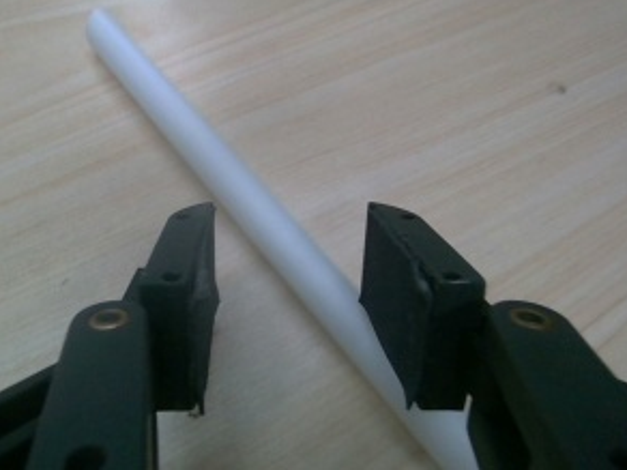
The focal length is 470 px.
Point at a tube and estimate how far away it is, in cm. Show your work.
Location: (220, 157)
Opposite edges: (265, 256), (299, 226)
Apparent size = √((299 - 265)² + (256 - 226)²) = 45 px
Physical size ≈ 1.2 cm
Depth = focal length · physical size / apparent size = 470 · 1.2 / 45 = 12.5 cm
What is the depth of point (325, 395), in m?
0.113
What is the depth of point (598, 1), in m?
0.200
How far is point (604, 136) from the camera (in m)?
0.161
